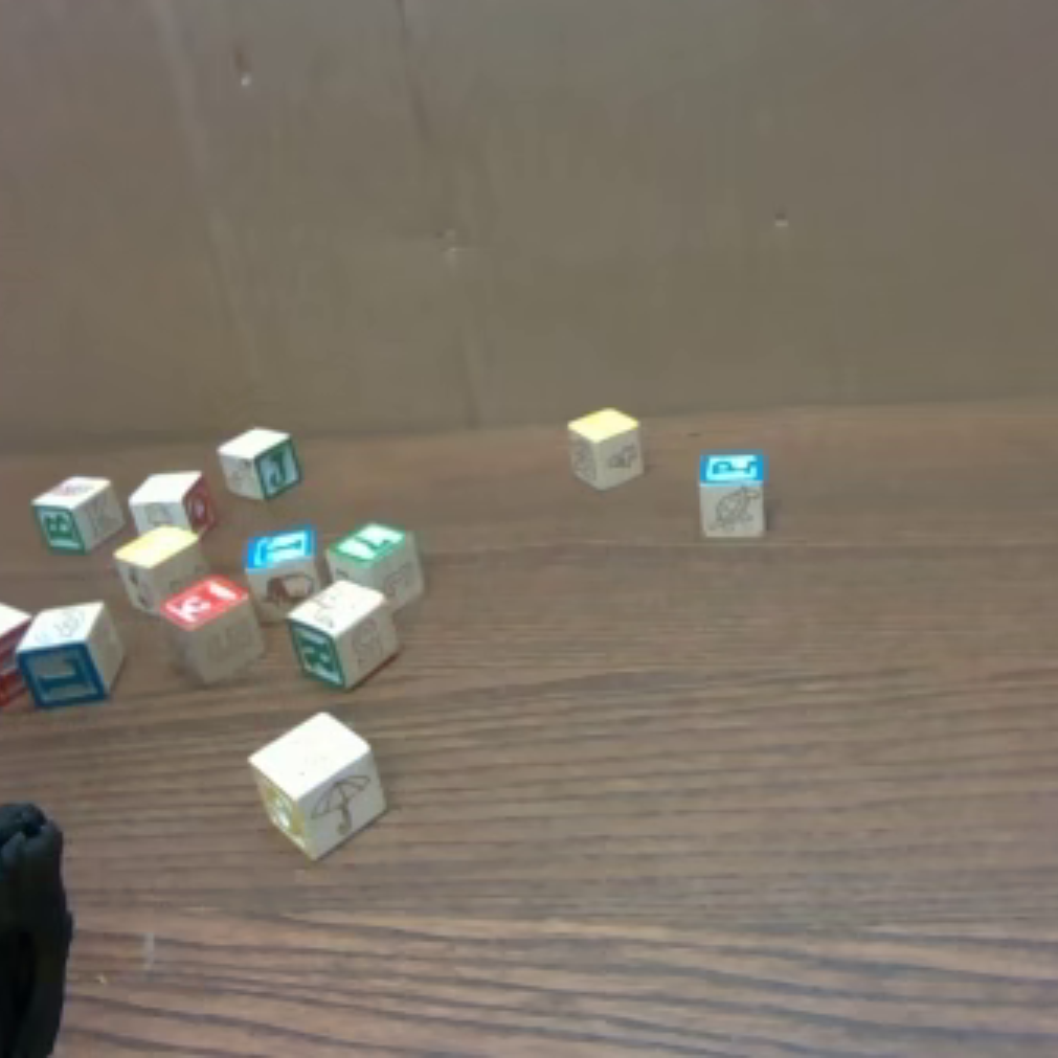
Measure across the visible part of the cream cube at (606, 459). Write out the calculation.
True size ≈ 4.0 cm
Opposite edges: (601, 413), (610, 487)
Size in pixels = √((610 - 601)² + (487 - 413)²) = 75 px
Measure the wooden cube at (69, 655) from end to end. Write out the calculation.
True size ≈ 3.8 cm
Opposite edges: (62, 610), (77, 700)
Size in pixels = √((77 - 62)² + (700 - 610)²) = 91 px
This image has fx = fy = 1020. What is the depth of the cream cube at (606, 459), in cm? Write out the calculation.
Depth = focal length · true size / size in pixels = 1020 · 4.0 / 75 = 54.4 cm
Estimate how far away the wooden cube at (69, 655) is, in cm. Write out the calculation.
Depth = focal length · true size / size in pixels = 1020 · 3.8 / 91 = 42.6 cm
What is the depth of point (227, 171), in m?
0.60
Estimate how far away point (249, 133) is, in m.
0.59
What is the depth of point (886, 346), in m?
0.60
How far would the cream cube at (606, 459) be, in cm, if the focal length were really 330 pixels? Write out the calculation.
Depth = focal length · true size / size in pixels = 330 · 4.0 / 75 = 17.6 cm
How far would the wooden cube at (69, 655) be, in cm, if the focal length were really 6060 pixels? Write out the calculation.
Depth = focal length · true size / size in pixels = 6060 · 3.8 / 91 = 253.1 cm
